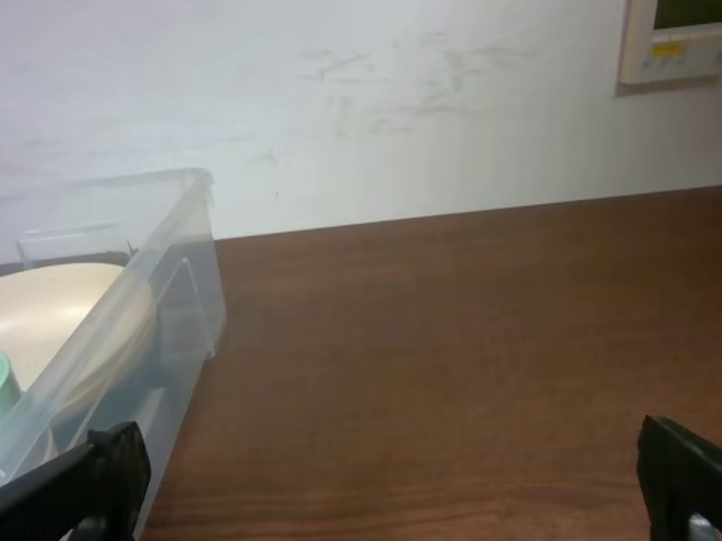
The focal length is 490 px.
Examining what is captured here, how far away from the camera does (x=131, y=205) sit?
428 mm

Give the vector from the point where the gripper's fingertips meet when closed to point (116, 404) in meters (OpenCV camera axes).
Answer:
(-0.129, 0.035, 0.160)

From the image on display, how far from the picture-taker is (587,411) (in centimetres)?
31.6

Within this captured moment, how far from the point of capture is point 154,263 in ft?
0.939

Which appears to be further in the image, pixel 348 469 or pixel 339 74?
pixel 339 74

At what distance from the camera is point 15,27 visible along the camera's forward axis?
1.681ft

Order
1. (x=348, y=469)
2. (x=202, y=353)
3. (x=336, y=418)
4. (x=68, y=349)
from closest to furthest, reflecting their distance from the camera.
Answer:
(x=68, y=349), (x=348, y=469), (x=336, y=418), (x=202, y=353)

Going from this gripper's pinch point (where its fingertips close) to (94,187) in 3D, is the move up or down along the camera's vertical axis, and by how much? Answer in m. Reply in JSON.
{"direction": "up", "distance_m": 0.106}

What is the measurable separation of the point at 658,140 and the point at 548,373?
396mm

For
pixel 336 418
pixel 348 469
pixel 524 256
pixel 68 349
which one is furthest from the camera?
pixel 524 256

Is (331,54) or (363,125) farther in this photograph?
(363,125)

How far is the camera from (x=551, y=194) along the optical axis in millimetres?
612

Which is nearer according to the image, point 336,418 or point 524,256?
point 336,418

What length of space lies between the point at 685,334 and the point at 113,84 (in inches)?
23.89

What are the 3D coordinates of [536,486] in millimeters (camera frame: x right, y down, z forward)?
(100, 123, 273)

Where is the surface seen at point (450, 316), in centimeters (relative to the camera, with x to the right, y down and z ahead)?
(8.0, 4.1, 43.1)

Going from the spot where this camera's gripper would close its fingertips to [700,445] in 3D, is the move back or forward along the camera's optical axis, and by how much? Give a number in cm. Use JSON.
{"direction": "back", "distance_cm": 2.0}

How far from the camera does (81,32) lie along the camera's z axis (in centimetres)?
51.5

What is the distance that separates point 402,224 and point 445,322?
0.732 ft

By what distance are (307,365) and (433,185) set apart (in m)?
0.308

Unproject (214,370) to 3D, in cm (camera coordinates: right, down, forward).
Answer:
(-12.0, 8.2, 40.5)

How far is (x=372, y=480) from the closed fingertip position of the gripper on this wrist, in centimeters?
21.7

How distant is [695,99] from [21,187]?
0.808 meters

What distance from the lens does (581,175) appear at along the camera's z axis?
0.599 meters

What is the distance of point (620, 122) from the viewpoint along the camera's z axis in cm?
56.5

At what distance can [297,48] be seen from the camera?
0.524m

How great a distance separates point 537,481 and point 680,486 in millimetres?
227
